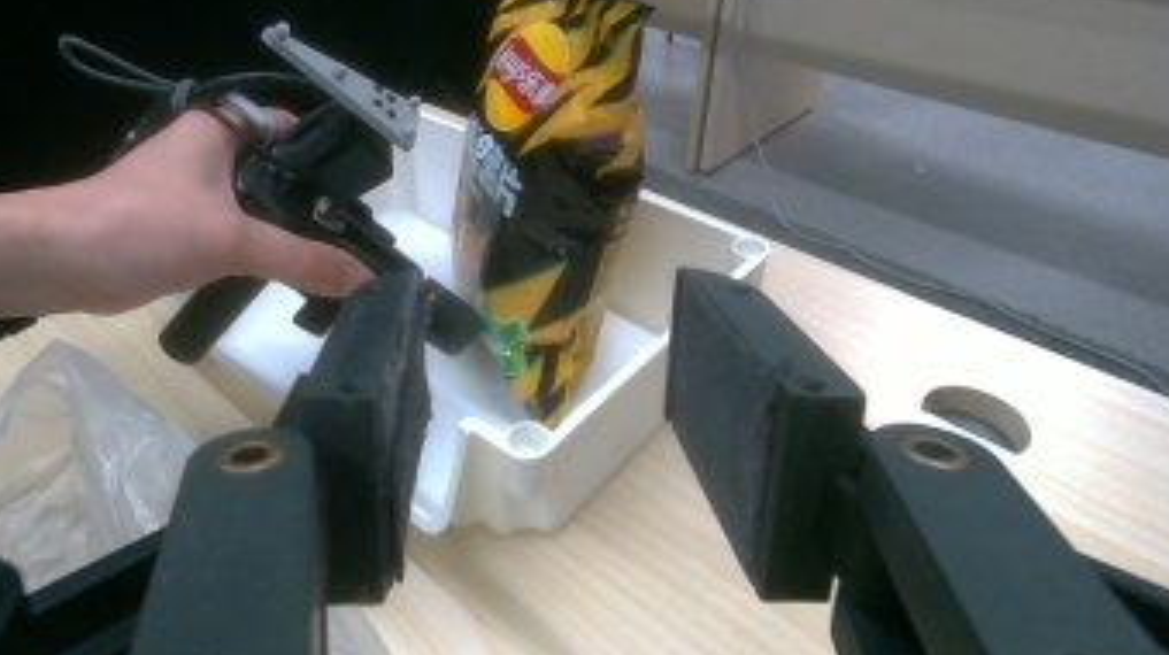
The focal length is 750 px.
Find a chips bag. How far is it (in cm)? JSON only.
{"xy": [550, 177], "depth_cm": 33.2}
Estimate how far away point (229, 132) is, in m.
0.33
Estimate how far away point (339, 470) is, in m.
0.07
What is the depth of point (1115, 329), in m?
1.42
